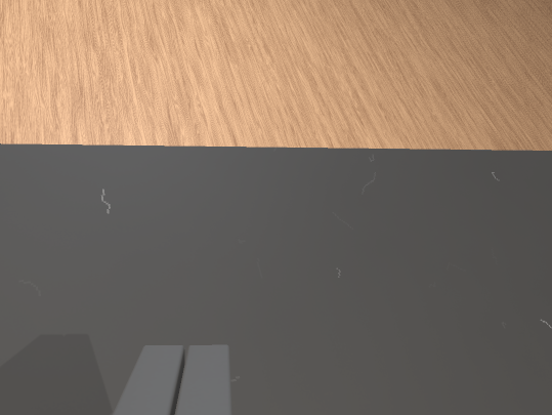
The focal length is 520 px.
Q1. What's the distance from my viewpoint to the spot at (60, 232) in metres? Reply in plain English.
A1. The spot at (60, 232) sits 0.19 m from the camera.

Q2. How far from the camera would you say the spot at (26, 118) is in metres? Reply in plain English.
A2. In this image, the depth of the spot at (26, 118) is roughly 1.25 m.

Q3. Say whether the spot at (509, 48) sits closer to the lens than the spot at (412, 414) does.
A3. Nope.

